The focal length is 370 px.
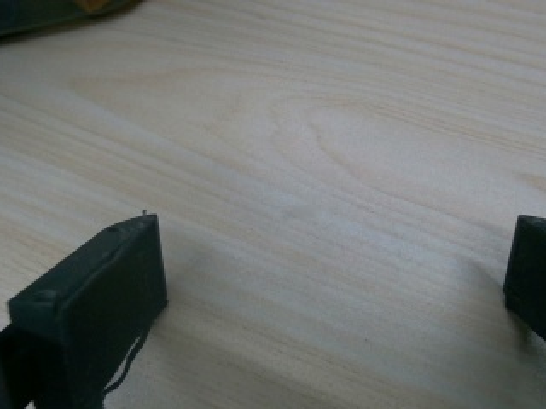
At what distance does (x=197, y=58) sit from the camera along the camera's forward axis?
0.142 meters

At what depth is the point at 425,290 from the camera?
0.095 m

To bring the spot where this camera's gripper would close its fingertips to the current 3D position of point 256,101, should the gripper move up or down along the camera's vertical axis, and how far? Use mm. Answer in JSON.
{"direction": "up", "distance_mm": 43}

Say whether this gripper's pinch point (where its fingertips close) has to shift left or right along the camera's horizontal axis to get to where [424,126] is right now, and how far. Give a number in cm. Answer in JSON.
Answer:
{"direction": "right", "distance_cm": 3.3}

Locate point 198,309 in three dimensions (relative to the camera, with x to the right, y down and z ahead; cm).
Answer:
(-1.9, 2.7, 9.8)

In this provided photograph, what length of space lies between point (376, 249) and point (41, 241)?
9.6 centimetres

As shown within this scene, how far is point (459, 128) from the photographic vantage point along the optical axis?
0.119 meters

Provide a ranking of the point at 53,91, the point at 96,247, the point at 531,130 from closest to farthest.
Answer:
1. the point at 96,247
2. the point at 531,130
3. the point at 53,91

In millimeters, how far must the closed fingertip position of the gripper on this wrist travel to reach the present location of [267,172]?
25

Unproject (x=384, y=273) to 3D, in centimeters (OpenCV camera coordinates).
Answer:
(3.0, 1.9, 9.8)

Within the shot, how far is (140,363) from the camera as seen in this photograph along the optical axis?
0.093 metres

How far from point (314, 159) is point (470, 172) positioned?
0.048 metres

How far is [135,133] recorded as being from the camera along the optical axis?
0.128 meters

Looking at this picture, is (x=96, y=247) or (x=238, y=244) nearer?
(x=96, y=247)

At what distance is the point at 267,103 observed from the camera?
0.130 meters

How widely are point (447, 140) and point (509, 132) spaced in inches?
0.83

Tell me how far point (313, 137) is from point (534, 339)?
0.274 feet

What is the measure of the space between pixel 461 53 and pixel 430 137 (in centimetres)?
4.3

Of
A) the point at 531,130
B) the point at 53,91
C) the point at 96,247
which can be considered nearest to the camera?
the point at 96,247

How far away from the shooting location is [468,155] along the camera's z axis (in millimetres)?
114

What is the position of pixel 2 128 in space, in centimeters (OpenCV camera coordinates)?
(-9.2, -2.6, 13.3)

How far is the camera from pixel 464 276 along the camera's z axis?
96 mm

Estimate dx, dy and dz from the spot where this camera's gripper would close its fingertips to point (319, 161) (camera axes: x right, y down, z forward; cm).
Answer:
(-0.2, -2.0, 0.6)

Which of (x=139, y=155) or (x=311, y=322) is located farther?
(x=139, y=155)

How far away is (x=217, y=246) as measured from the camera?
0.106 meters

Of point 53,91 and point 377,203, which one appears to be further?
point 53,91

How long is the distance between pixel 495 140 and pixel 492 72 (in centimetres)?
3.2
